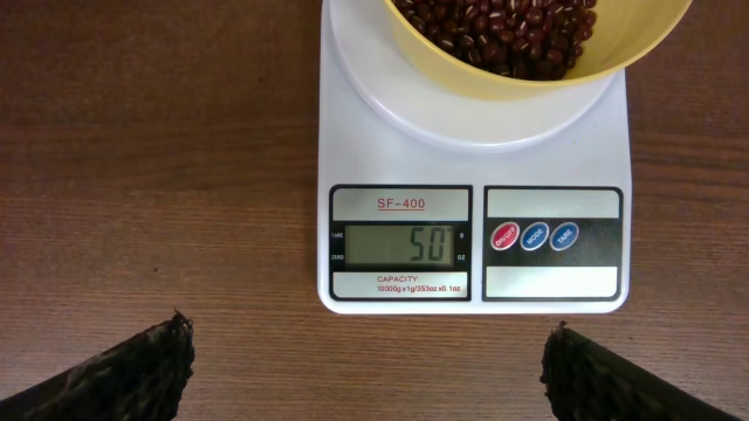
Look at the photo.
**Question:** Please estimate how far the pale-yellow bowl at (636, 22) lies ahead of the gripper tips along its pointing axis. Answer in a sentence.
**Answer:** The pale-yellow bowl is 3.5 inches ahead.

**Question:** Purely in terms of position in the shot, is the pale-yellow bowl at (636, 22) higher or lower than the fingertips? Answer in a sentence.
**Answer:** In the shot, the pale-yellow bowl at (636, 22) appears higher than the fingertips.

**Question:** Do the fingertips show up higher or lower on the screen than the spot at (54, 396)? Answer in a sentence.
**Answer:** The fingertips are higher in the camera image.

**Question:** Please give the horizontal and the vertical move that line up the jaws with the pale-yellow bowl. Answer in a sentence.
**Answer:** Slide 3.9 inches to the right and 2.9 inches up.

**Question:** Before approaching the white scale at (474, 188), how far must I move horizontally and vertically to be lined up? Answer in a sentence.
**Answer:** Adjust 1.9 inches to the right and 0.1 inches up.

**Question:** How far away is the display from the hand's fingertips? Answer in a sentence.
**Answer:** I estimate 3.5 inches.

